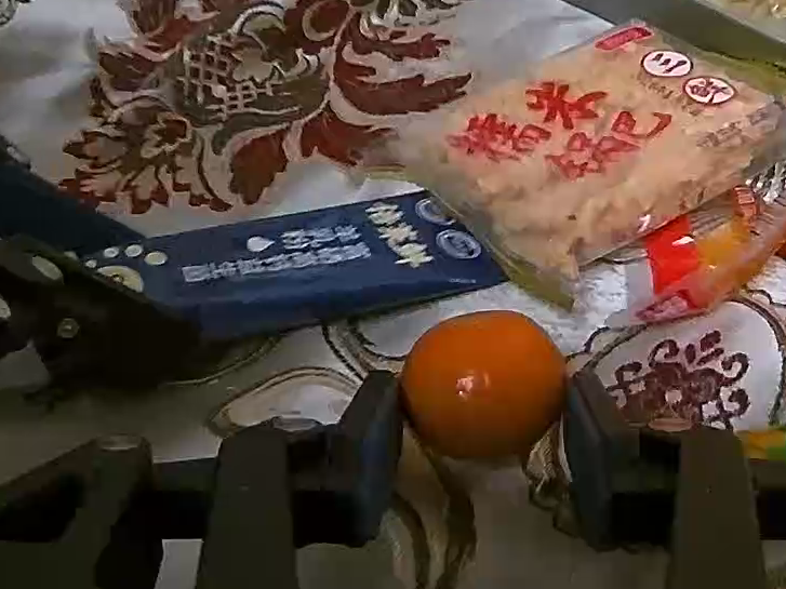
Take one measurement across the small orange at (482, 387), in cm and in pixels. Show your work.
Physical size ≈ 2.7 cm
Edge pixels: (482, 311), (482, 457)
Size in pixels = 457 - 311 = 146 px
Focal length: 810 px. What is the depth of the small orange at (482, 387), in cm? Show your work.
Depth = focal length · physical size / size in pixels = 810 · 2.7 / 146 = 15.0 cm
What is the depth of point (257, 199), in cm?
24.7
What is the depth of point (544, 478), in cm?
16.8
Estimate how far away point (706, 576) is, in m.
0.06
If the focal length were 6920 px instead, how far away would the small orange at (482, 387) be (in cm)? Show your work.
Depth = focal length · physical size / size in pixels = 6920 · 2.7 / 146 = 128.0 cm
